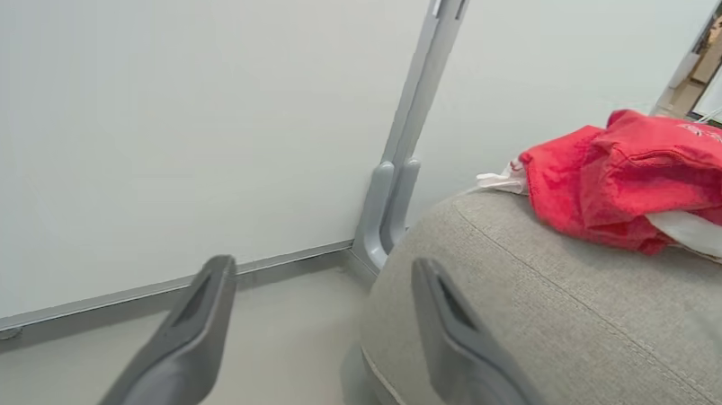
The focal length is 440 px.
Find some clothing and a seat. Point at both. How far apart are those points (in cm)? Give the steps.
Clothing: pixel (660, 176), depth ≈ 33.6 cm
Seat: pixel (635, 369), depth ≈ 31.6 cm
Gap across the image ≈ 15.0 cm
Depth gap = 33.6 − 31.6 = 2.0 cm
Total distance = √(gap across the image² + depth gap²) = √(15.0² + 2.0²) = 15.1 cm
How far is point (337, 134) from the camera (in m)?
0.653
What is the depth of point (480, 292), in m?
0.401
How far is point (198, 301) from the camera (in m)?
0.091
